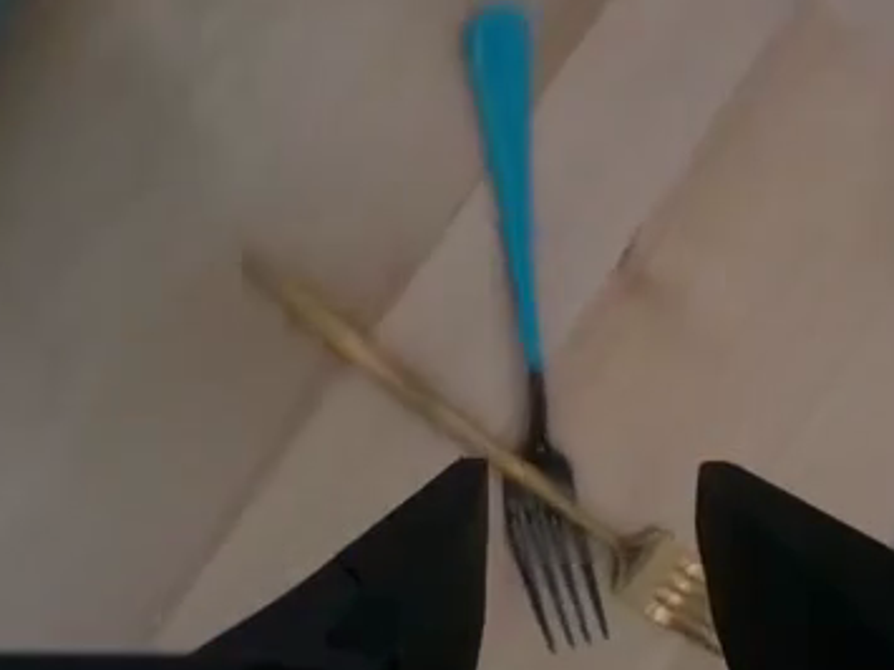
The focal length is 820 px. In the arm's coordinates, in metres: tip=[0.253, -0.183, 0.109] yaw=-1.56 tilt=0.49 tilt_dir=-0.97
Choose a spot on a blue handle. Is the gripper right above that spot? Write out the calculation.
Blue handle: at (499, 41)
Going straight down, the gripper lands at: (391, 399)
Error right in the image ≈ 0.029 m
Error up in the image ≈ 0.094 m
Image right, in the arm's axes = (cos(yaw), sin(yaw)) = (cos(-1.56), sin(-1.56)) = (0.011, -1.000)
Image up, in the arm's axes = (-sin(yaw), cos(yaw)) = (1.000, 0.011)
Move = error right × image right + error up × image up = 0.029 × (0.011, -1.000) + 0.094 × (1.000, 0.011) = (0.094, -0.028) m
Goal = tip + move = (0.253, -0.183) + (0.094, -0.028) = (0.347, -0.211) m
Distance to move = √(0.094² + (-0.028)²) = 0.098 m
Lined up (within 0.02 m)? 0.098 ≥ 0.02, so no
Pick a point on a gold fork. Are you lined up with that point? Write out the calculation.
Gold fork: at (661, 583)
Going straight down, the gripper lands at: (391, 399)
Error right in the image ≈ 0.084 m
Error up in the image ≈ -0.063 m
Image right, in the arm's axes = (cos(yaw), sin(yaw)) = (cos(-1.56), sin(-1.56)) = (0.011, -1.000)
Image up, in the arm's axes = (-sin(yaw), cos(yaw)) = (1.000, 0.011)
Move = error right × image right + error up × image up = 0.084 × (0.011, -1.000) + (-0.063) × (1.000, 0.011) = (-0.062, -0.085) m
Goal = tip + move = (0.253, -0.183) + (-0.062, -0.085) = (0.191, -0.268) m
Distance to move = √((-0.062)² + (-0.085)²) = 0.105 m
Lined up (within 0.02 m)? 0.105 ≥ 0.02, so no
